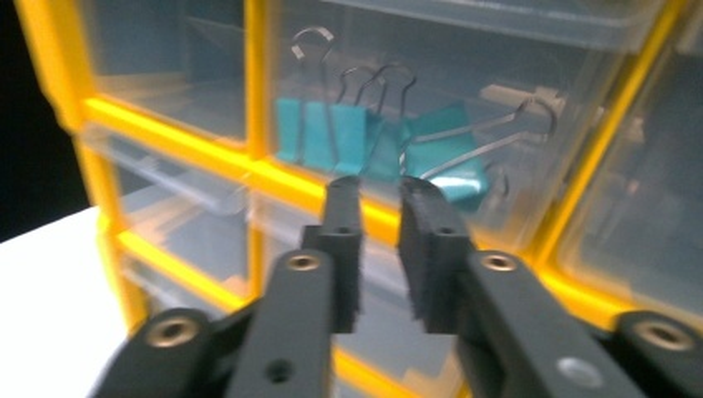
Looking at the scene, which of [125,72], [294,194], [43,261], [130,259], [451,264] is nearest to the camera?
[451,264]

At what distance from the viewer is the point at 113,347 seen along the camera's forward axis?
0.304 meters

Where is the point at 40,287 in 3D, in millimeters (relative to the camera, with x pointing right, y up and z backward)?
(-299, -86, -345)

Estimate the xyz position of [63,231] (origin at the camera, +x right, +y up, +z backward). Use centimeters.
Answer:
(-33.3, -3.8, -41.4)

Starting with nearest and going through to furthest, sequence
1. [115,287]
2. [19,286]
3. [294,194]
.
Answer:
[294,194] → [115,287] → [19,286]

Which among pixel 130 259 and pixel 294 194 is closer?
pixel 294 194

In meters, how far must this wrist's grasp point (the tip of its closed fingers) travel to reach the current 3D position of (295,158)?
0.067

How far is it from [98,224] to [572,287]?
27.8 centimetres

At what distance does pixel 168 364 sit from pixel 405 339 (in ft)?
0.438

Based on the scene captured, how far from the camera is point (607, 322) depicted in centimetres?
10.1

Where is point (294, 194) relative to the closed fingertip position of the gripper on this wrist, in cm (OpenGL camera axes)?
(-3.3, 0.8, -4.0)

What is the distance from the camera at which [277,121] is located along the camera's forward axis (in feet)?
0.534

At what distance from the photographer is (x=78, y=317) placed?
1.060 ft

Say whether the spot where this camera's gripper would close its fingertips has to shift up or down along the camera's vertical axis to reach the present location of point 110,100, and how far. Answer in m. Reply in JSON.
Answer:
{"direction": "up", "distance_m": 0.062}

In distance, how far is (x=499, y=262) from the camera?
0.073 meters

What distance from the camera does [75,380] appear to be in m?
0.277

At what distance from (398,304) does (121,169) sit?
0.608 ft

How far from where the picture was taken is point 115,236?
0.245m

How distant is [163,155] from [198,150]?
2.8 centimetres

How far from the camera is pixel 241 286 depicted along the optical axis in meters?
0.211

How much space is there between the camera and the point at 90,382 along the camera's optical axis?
0.278 m

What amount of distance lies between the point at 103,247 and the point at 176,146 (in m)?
0.127

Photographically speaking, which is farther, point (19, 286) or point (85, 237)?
point (85, 237)

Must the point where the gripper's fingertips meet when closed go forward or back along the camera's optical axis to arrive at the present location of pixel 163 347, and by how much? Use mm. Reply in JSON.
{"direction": "back", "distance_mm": 58}

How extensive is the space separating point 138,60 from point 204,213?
0.285 feet

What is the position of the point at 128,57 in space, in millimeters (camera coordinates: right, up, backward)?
(-117, 75, -189)
